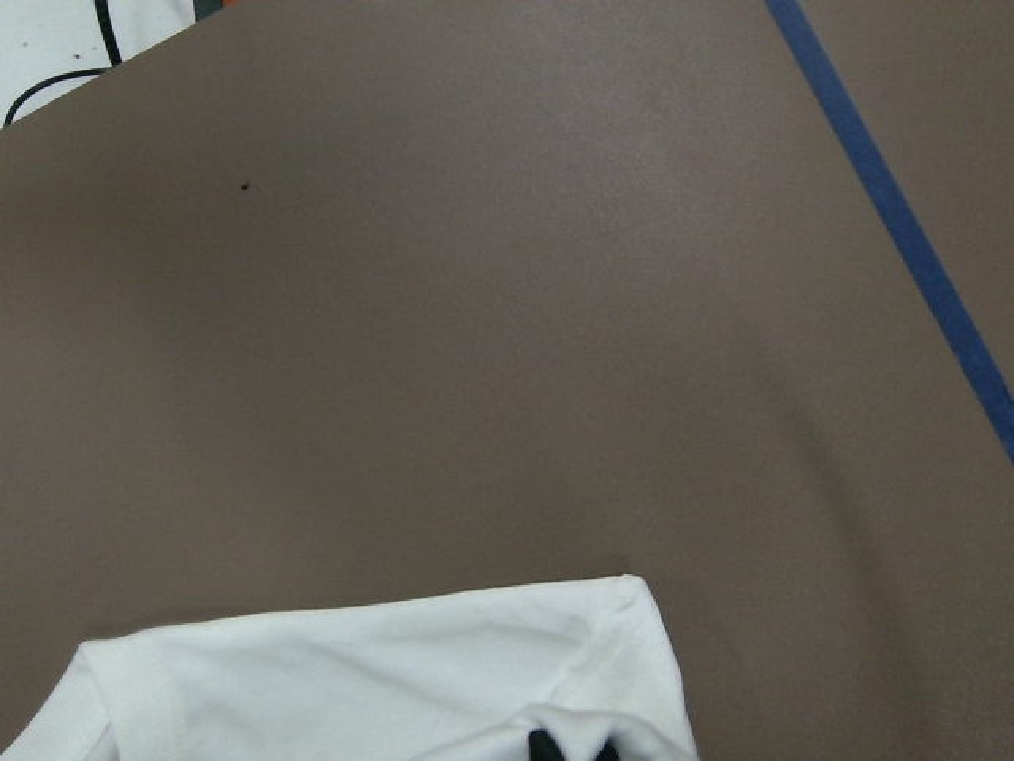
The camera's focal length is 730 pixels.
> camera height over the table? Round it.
About 26 cm.
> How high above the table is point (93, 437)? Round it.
About 0 cm.
